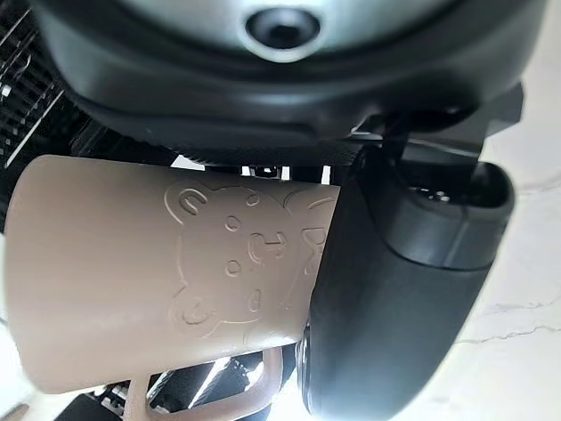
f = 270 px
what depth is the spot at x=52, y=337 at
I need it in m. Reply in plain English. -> The spot at x=52, y=337 has a depth from the camera of 0.079 m.
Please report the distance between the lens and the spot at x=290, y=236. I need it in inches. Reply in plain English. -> From the viewpoint of this photo, the spot at x=290, y=236 is 3.9 in away.
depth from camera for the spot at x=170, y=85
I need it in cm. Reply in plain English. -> Looking through the camera, the spot at x=170, y=85 is about 5.3 cm away.
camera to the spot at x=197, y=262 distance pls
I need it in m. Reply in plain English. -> The spot at x=197, y=262 is at a depth of 0.091 m.
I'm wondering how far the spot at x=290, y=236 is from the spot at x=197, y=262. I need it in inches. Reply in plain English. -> Taking depth into account, the spot at x=197, y=262 and the spot at x=290, y=236 are 1.3 in apart.
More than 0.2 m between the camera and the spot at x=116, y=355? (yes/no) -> No
